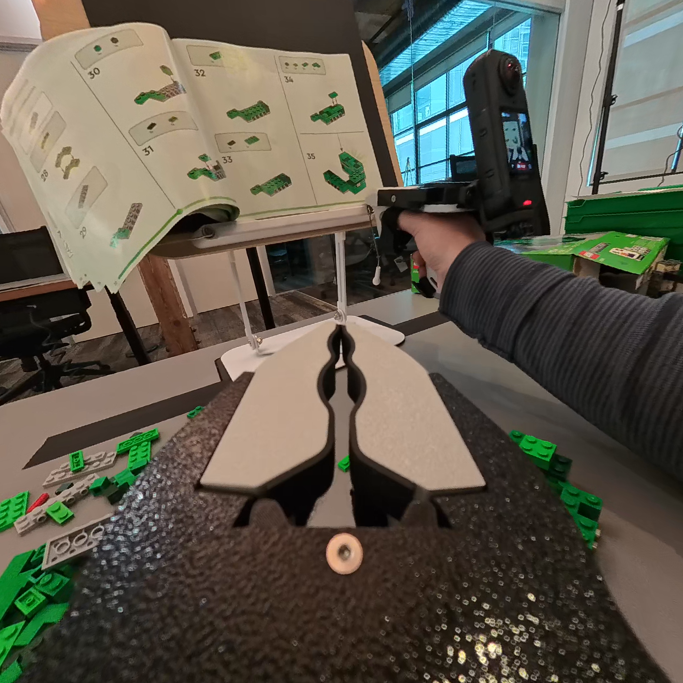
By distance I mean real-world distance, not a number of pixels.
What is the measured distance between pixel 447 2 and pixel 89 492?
5.057 metres

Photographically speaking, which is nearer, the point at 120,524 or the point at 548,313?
the point at 120,524

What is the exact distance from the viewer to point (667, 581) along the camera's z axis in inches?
5.05

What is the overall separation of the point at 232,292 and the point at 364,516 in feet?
12.583

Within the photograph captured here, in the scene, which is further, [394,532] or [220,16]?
[220,16]

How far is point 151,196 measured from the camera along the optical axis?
0.242 m

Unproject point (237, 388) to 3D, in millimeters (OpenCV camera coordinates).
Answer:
(-31, 14, 89)

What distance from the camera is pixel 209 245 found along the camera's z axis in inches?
11.82

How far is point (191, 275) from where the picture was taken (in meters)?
3.433

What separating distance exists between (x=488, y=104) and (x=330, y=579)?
0.950ft

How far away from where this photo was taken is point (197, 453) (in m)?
0.070

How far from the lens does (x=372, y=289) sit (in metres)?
3.286

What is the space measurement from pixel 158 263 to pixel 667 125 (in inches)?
183.63

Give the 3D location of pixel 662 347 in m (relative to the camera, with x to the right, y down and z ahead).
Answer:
(0.164, 0.003, 0.152)

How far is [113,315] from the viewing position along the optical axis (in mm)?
3202

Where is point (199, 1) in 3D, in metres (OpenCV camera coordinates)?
(-0.139, -0.335, 0.299)

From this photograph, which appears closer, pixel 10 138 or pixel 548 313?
pixel 548 313

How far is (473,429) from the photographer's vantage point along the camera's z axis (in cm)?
7.7

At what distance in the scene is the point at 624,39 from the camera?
9.763ft

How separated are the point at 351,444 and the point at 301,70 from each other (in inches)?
16.94

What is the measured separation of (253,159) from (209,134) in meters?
0.044

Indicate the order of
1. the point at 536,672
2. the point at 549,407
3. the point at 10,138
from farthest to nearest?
the point at 10,138
the point at 549,407
the point at 536,672

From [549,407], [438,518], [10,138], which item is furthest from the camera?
[10,138]
